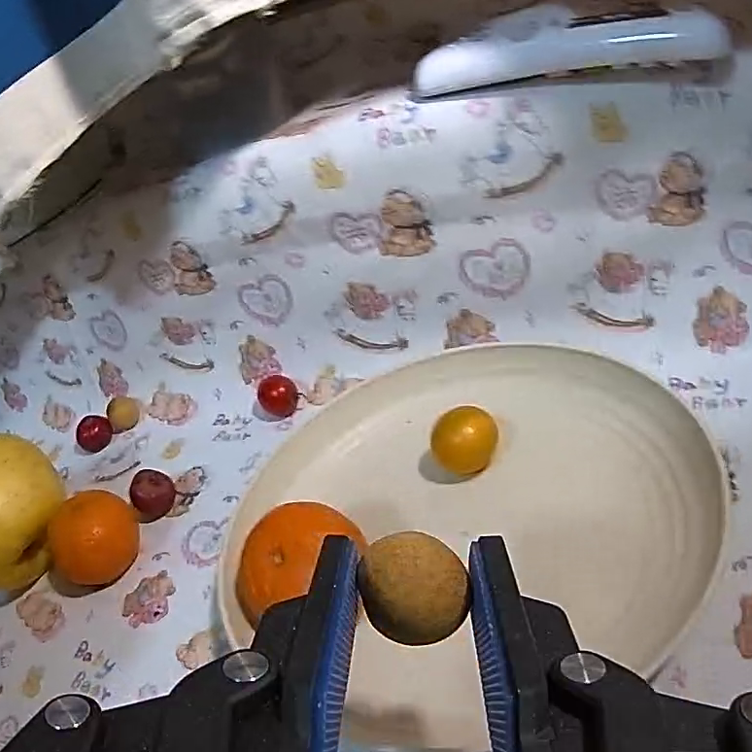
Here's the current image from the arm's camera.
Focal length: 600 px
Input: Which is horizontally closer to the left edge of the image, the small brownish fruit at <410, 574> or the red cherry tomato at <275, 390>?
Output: the red cherry tomato
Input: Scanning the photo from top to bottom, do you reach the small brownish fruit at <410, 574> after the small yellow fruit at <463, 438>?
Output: yes
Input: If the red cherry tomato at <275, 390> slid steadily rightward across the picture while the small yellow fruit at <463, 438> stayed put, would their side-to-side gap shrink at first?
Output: yes
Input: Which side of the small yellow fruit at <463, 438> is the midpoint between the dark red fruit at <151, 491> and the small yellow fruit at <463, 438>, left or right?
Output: left
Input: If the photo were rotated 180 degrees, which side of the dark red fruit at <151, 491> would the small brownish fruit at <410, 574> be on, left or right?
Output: left
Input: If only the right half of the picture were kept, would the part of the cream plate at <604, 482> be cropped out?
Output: no
